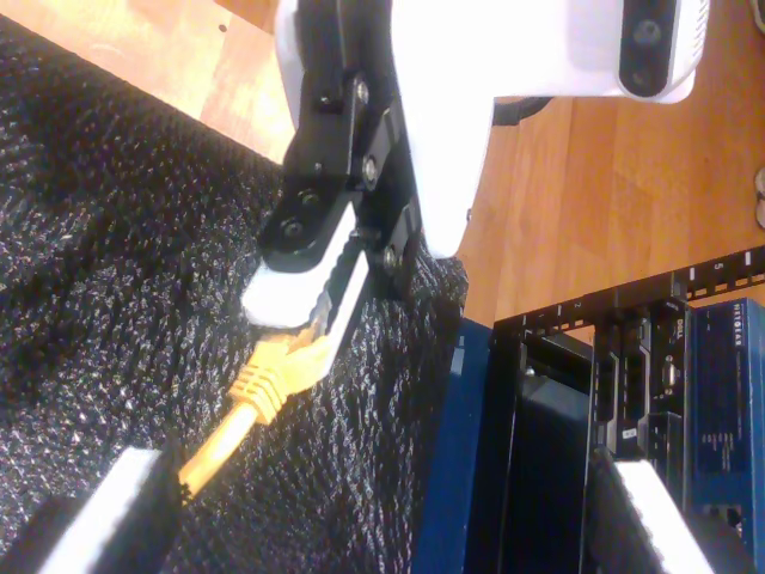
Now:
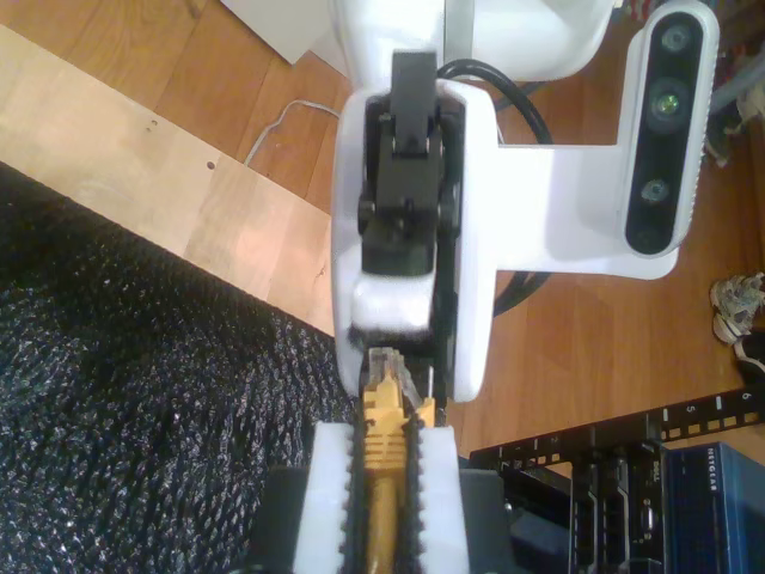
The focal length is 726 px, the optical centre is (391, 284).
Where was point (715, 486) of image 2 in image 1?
[740, 341]
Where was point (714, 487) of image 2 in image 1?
[739, 342]
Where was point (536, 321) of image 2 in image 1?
[570, 209]
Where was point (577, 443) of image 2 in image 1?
[601, 307]
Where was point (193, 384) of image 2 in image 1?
[210, 244]
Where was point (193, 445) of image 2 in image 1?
[213, 303]
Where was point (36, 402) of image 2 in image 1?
[54, 256]
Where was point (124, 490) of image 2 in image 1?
[147, 344]
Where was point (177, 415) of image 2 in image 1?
[196, 274]
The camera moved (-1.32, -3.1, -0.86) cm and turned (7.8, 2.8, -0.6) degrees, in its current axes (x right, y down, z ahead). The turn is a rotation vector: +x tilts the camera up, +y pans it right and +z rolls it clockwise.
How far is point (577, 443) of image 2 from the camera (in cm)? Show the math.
In image 1: (601, 307)
Lens distortion: small
With the camera's turn undone = (601, 307) rotated by (-7.8, -2.8, 0.6) degrees = (565, 408)
Parallax in y = 408 - 443 = -35 px
Pixels from centre = 408 - 284 = 124 px
Depth = (focal length * move down - pixels from centre * move ahead) / parallax = (726 * (-3.1) - 124 * (-0.86)) / (-35) = (-2250.6 - (-106.64)) / (-35) = -2143.96 / (-35) = 61.3 cm
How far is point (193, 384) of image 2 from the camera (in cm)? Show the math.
In image 1: (210, 244)
Lens distortion: small
With the camera's turn undone = (210, 244) rotated by (-7.8, -2.8, 0.6) degrees = (171, 341)
Parallax in y = 341 - 384 = -43 px
Pixels from centre = 341 - 284 = 57 px
Depth = (focal length * move down - pixels from centre * move ahead) / parallax = (726 * (-3.1) - 57 * (-0.86)) / (-43) = (-2250.6 - (-49.02)) / (-43) = -2201.58 / (-43) = 51.2 cm
